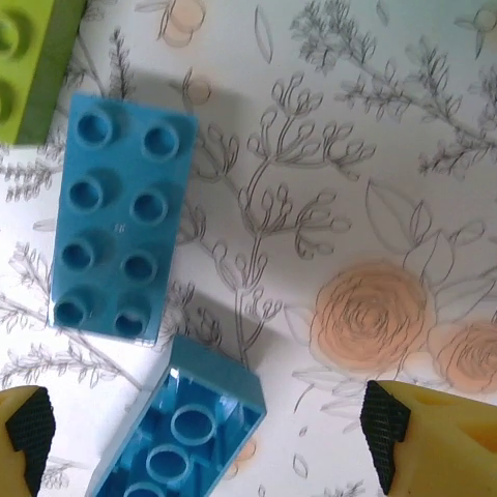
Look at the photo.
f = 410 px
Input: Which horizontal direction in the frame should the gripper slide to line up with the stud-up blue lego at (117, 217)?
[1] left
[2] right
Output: 1
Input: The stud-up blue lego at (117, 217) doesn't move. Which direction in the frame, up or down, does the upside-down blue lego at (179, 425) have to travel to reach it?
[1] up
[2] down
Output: 1
